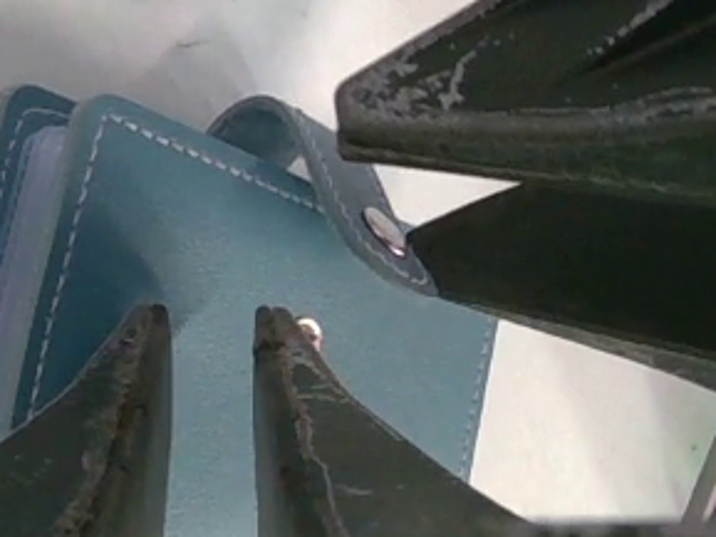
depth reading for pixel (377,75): 0.153m.
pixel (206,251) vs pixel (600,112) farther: Pixel (206,251).
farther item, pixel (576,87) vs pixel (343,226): Pixel (343,226).
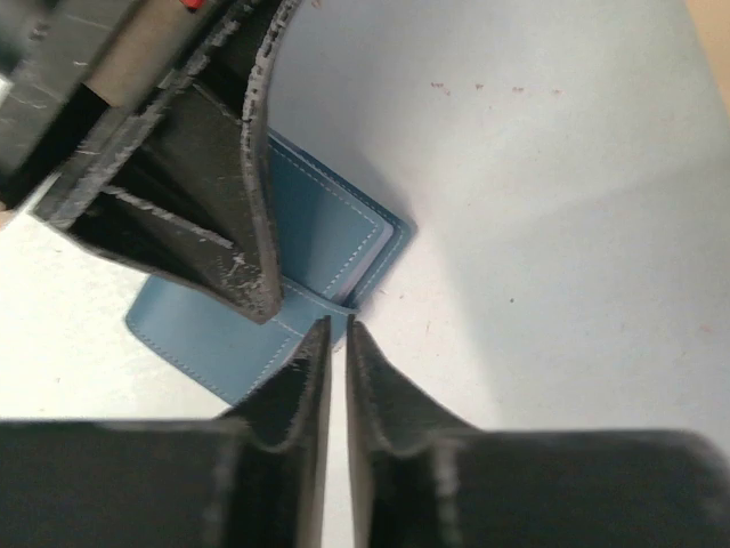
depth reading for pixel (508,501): 0.031m.
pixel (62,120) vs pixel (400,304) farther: Pixel (400,304).
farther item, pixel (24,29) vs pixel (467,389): Pixel (467,389).
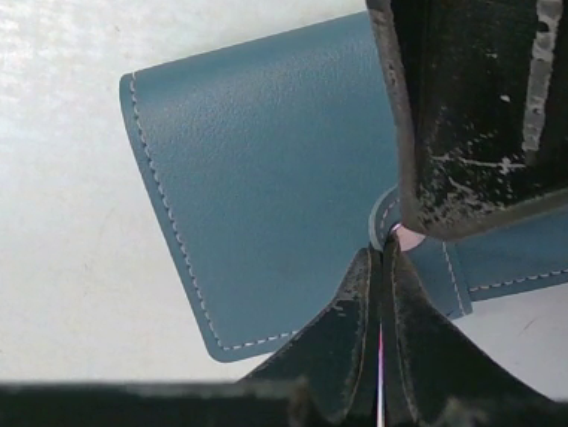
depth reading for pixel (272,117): 0.139m.
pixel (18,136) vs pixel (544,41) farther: Pixel (18,136).
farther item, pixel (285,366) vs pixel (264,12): Pixel (264,12).
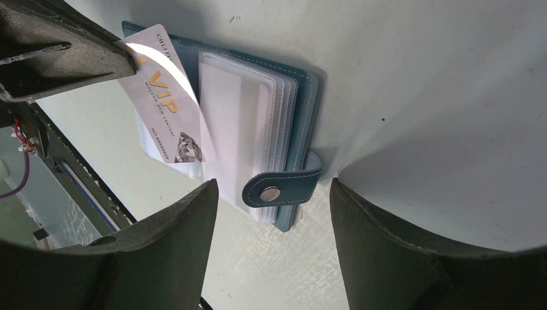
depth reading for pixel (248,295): 0.251m.
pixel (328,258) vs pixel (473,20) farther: Pixel (328,258).
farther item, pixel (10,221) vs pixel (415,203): Pixel (10,221).
